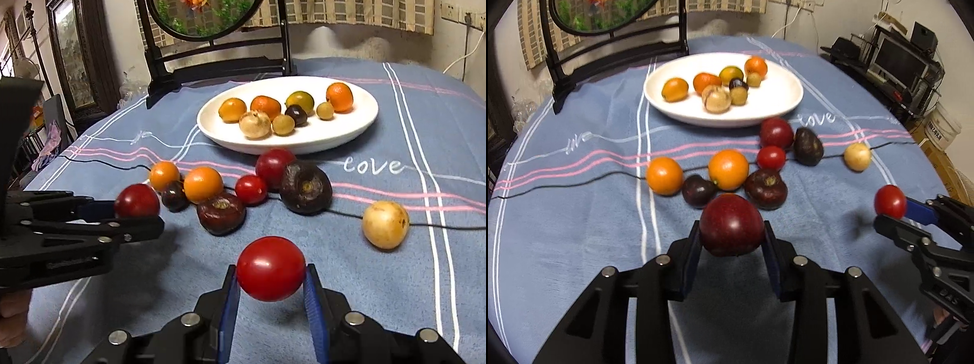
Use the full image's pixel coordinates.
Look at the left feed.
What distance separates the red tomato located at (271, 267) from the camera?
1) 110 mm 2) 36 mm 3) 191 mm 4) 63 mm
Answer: 1
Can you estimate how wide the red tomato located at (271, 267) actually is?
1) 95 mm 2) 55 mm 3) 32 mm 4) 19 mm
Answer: 3
